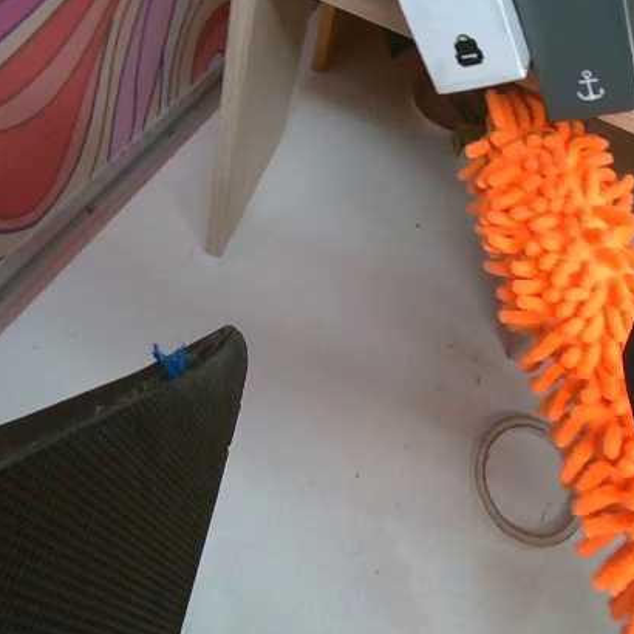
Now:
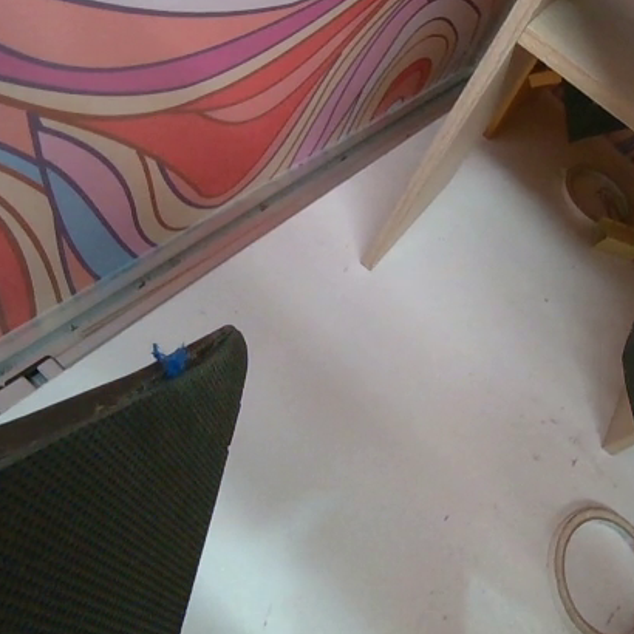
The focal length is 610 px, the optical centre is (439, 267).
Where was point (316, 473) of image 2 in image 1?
hidden
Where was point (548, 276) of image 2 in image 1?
[415, 200]
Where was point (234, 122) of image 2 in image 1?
[6, 130]
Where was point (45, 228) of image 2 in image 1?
out of view
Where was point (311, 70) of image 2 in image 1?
[82, 47]
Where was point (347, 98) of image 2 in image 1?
[147, 66]
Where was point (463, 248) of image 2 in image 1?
[318, 196]
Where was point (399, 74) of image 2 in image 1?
[204, 24]
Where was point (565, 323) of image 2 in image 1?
[442, 244]
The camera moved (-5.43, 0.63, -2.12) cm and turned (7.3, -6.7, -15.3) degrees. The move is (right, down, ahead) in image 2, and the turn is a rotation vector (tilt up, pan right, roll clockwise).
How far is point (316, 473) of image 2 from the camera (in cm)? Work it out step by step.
Match in image 1: hidden, so can't triangulate
Estimated depth ≈ 39.4 cm
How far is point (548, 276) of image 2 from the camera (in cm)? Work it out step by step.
Match in image 1: (415, 200)
Lens distortion: small
With the camera's turn undone = (415, 200) rotated by (-7.3, 6.7, 15.3) degrees = (494, 283)
Shift in x = 494 - 548 = -54 px
Pixels from centre = 494 - 439 = 55 px
Depth = (focal length × move right - pixels from centre × move ahead) / shift = (610 × (-5.43) - 55 × (-2.12)) / (-54) = (-3312.3 - (-116.6)) / (-54) = -3195.7 / (-54) = 59.2 cm
